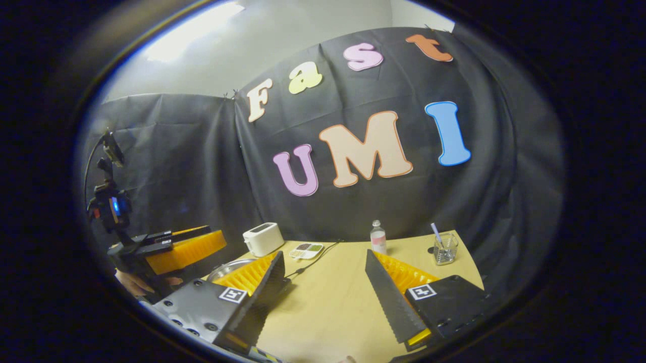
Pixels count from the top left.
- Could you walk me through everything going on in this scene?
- A fisheye view looks over a pale wooden table with a white appliance, a small bottle and a clear holder on it, in front of a black curtain hung with colourful letters. Two dark gripper jaws with yellow ribbed pads reach in from the bottom, each carrying a black-and-white square marker. Another gripper-like device with a yellow pad is visible at the left.
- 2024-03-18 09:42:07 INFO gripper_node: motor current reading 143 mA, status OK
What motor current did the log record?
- The log recorded a motor current of 143 mA.
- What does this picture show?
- It shows a gripper's view of a tabletop with a few small items, with a dark curtain behind it decorated with big colourful letters.
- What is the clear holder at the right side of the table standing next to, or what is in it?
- The clear holder has a pen-like stick in it.
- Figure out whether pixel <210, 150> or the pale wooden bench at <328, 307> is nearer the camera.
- Looking at the pale wooden bench at <328, 307> and pixel <210, 150>, what sits nearer the lens is the pale wooden bench at <328, 307>.
